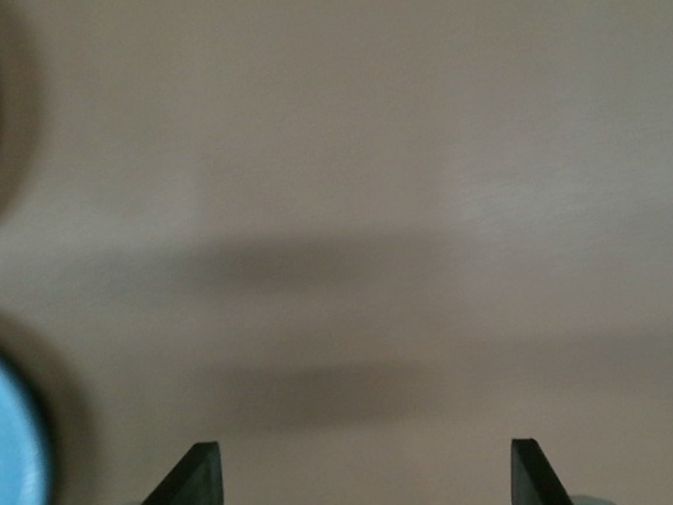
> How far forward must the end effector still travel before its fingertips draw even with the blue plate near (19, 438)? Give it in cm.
The gripper's remaining advance to be level with the blue plate near (19, 438) is 12.2 centimetres.
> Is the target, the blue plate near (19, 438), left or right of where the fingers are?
With the gripper as reference, the blue plate near (19, 438) sits to the left.
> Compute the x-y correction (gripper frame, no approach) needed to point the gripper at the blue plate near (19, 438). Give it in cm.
In the end effector's frame, pointing the fingers straight at the blue plate near (19, 438) calls for a shift of 21.4 centimetres left and 5.6 centimetres down.
